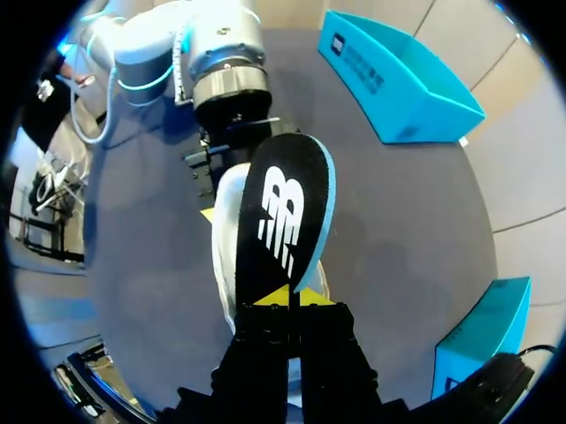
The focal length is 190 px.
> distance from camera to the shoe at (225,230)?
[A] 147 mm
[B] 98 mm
A
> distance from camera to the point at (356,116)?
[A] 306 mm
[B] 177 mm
A
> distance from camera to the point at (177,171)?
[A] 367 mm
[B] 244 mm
B
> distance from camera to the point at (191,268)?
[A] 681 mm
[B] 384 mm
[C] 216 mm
C
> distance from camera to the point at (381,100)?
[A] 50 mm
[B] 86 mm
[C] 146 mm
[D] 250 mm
D
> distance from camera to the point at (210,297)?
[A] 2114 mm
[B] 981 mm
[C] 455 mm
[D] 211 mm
D
